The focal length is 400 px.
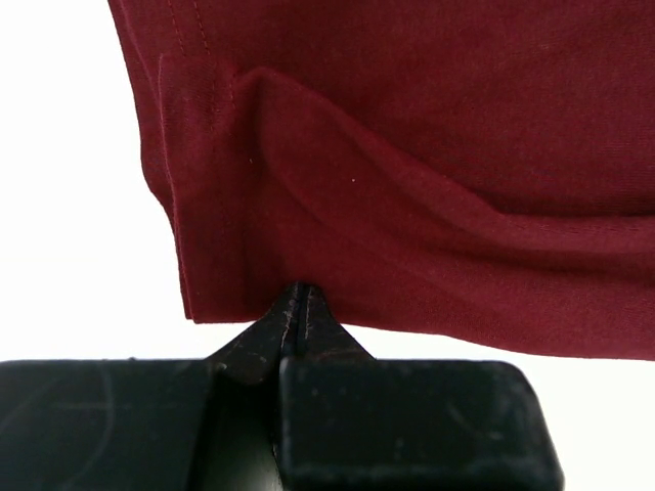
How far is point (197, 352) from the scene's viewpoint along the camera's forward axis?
0.176 meters

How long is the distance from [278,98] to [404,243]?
0.059 m

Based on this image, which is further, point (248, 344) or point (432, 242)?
point (432, 242)

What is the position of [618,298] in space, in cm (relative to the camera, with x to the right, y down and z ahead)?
(8.9, 1.4, 11.8)

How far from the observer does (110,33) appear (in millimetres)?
121

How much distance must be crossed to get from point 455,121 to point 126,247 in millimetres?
128

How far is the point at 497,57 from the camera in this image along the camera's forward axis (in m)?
0.103

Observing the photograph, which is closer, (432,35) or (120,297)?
(432,35)

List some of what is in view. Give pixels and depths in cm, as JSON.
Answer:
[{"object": "maroon cloth", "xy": [408, 154], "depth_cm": 11.9}]

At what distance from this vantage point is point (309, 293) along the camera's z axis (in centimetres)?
13.2

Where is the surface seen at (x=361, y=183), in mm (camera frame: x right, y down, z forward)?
(13, -20, 124)

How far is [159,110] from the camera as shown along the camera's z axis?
0.123 m

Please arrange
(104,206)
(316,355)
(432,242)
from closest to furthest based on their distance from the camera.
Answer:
(316,355) → (432,242) → (104,206)

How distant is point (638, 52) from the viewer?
0.318 feet

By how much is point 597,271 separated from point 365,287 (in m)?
0.071

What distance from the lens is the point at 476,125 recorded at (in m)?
0.112

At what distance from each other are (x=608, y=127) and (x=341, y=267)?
8.5 centimetres

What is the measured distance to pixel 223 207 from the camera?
13.1cm
